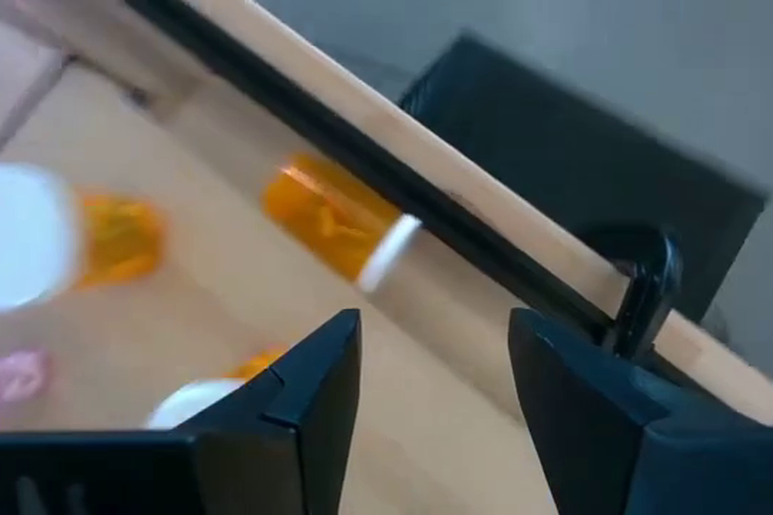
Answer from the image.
**Question:** How much does the wrist need to advance for the fingertips to be even with the white cap @ [12, 212]?
**Answer:** about 10.9cm

**Question:** In the wrist view, how should the gripper be shifted to sit in line with the white cap @ [12, 212]?
**Answer:** left: 18.9cm / up: 0.2cm

